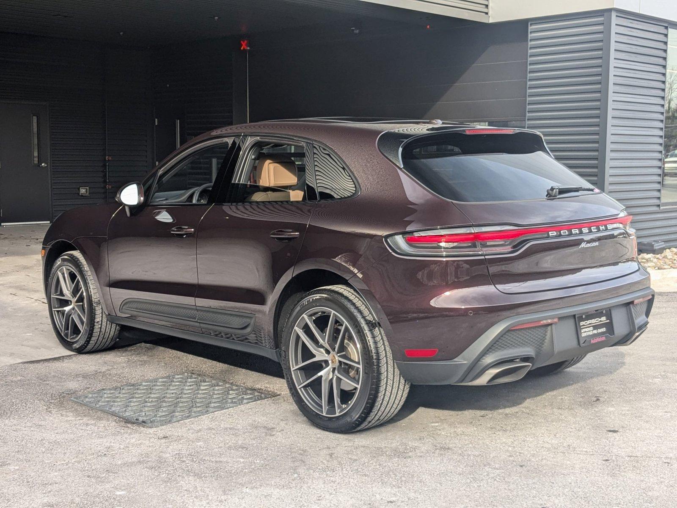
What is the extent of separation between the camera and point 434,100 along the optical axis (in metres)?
13.6

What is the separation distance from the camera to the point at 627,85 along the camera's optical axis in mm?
11914

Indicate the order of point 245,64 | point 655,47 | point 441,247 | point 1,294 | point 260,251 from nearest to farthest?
point 441,247 < point 260,251 < point 1,294 < point 655,47 < point 245,64

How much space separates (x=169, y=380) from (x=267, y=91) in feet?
36.9

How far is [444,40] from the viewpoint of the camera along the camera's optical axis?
13.4 m

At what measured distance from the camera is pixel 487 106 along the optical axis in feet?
42.6

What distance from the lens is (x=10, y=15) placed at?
14.3m

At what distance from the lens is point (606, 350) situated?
6.46 metres

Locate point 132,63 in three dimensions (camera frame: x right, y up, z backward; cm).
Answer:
(-454, 418, -1872)

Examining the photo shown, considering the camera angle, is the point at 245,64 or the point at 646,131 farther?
the point at 245,64

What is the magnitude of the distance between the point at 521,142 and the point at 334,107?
1022 cm

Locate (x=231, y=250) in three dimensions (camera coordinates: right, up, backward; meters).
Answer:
(-0.65, 0.02, -5.14)

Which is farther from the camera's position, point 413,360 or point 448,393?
point 448,393

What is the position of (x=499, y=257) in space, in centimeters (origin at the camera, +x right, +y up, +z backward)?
(79, -2, -416)

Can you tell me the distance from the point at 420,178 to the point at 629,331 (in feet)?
5.00

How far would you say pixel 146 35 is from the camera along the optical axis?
16.9 m

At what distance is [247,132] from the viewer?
17.7ft

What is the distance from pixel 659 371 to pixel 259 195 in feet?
9.78

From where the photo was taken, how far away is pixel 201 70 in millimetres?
17516

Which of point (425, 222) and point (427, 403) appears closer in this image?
point (425, 222)

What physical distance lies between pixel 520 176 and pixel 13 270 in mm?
7911

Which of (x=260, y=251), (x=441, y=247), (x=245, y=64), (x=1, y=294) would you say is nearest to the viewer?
(x=441, y=247)

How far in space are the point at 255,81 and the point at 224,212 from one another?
1168 centimetres
